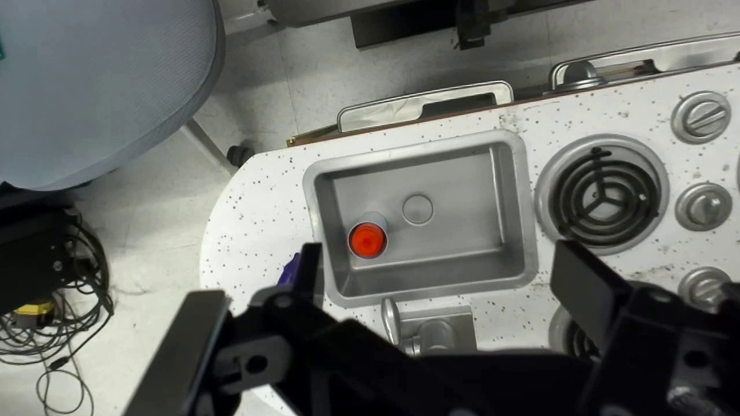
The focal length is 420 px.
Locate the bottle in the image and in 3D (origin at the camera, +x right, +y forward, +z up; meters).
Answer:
(367, 240), at (-0.003, 0.485, -0.035)

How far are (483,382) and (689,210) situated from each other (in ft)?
1.520

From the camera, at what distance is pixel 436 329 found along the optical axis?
0.468m

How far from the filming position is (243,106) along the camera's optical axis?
1089 mm

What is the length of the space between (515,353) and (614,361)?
0.067 ft

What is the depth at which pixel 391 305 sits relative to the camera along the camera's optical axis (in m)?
0.467

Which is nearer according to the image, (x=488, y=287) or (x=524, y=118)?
(x=524, y=118)

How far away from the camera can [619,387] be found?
74 mm

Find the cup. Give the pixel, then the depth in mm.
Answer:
(377, 219), 541 mm

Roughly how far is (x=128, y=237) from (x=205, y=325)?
52.72 inches

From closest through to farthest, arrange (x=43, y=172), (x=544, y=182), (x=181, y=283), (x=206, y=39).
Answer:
(x=544, y=182) < (x=206, y=39) < (x=43, y=172) < (x=181, y=283)

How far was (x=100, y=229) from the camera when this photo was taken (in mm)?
1264

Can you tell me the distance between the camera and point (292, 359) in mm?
112

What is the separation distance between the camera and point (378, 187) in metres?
0.562

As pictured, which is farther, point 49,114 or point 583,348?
point 49,114

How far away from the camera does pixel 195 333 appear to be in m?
0.099

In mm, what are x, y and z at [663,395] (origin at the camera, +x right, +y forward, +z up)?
(50, 73, -32)

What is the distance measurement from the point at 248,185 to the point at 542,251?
351 mm

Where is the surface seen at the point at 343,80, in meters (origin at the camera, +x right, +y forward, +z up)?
(-0.065, 1.038, 0.316)
